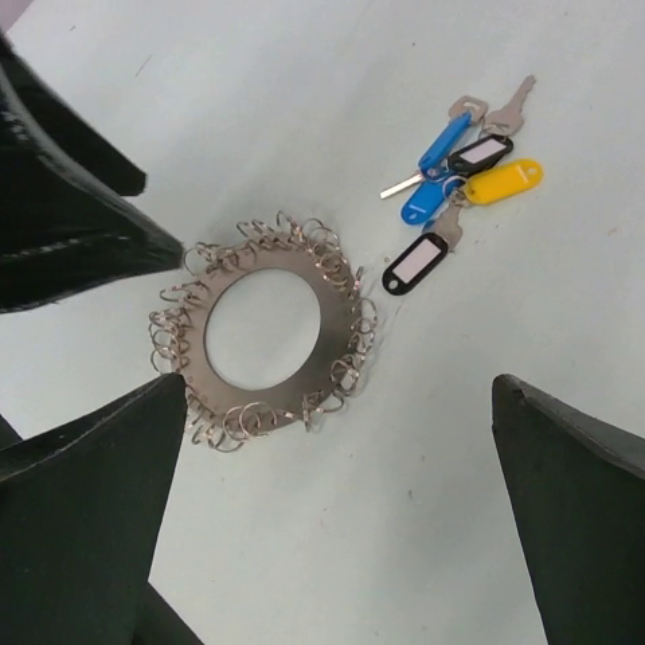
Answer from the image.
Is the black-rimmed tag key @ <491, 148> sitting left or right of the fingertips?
right
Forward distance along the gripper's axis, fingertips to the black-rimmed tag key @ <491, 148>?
approx. 0.217 m
